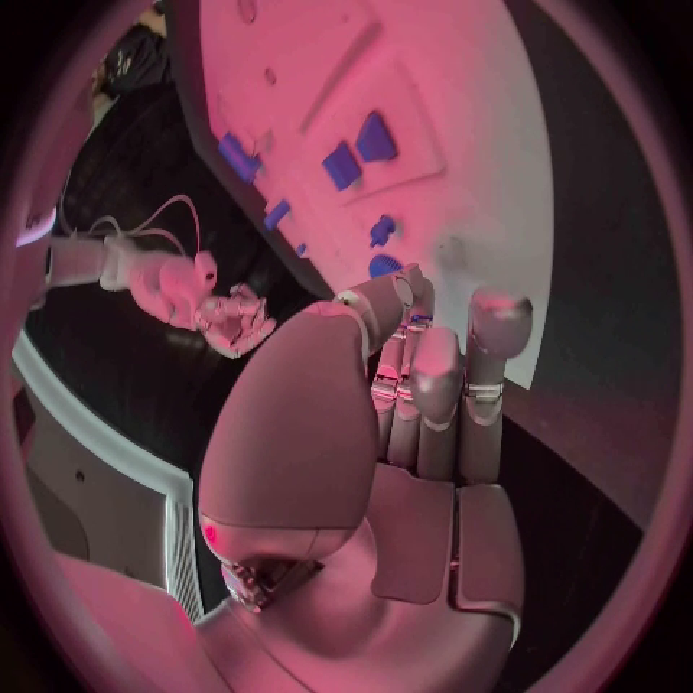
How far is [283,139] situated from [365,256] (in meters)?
0.141

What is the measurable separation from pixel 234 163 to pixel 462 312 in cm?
31.6

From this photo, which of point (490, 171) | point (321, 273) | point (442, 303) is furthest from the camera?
point (321, 273)

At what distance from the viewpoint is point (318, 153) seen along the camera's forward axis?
13.7cm

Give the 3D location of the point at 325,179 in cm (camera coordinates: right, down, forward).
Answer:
(-2.3, -12.8, 16.1)

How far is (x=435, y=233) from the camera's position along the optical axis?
0.126m

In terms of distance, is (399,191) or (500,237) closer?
(500,237)

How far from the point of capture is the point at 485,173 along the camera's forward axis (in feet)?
0.225

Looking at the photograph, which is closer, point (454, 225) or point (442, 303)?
point (454, 225)

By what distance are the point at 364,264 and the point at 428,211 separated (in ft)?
0.446

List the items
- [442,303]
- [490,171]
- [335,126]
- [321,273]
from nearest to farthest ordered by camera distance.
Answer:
[490,171] < [335,126] < [442,303] < [321,273]

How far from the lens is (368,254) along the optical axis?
0.722ft

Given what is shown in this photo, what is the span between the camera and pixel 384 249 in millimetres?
189

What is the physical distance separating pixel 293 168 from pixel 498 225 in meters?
0.205

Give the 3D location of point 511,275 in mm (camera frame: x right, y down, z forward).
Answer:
(104, -37, 97)

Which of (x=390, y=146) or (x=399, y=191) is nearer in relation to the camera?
(x=390, y=146)

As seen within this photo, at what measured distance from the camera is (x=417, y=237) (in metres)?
0.143

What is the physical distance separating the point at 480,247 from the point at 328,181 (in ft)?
0.451

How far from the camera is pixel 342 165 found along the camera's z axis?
0.112 metres

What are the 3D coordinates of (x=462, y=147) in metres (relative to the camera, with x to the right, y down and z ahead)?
(0.056, -0.078, 0.068)

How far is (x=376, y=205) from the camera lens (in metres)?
0.150

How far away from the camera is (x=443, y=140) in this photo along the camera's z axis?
0.072 m

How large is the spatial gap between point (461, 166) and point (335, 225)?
0.170m
